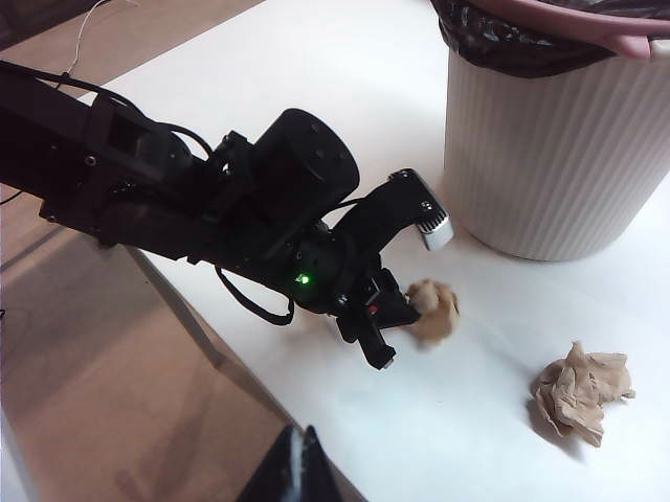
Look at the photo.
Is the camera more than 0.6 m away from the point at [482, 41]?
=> no
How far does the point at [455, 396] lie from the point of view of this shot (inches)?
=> I'd estimate 15.6 in.
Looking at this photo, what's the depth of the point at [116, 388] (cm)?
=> Close to 124.1 cm.
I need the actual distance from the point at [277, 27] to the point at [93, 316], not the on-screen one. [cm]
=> Looks like 102.3 cm.
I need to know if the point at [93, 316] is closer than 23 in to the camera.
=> no
